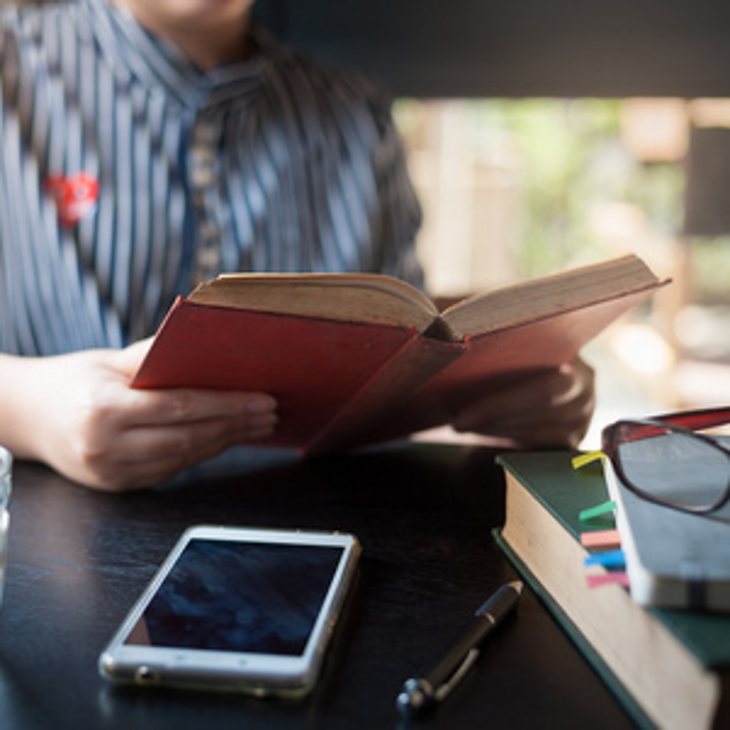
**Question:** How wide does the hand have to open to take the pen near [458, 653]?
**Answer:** 10mm

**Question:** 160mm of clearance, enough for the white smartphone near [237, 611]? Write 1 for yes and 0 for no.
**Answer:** 1

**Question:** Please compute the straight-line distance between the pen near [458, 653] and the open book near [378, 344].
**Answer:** 178mm

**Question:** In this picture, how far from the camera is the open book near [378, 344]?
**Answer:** 797mm

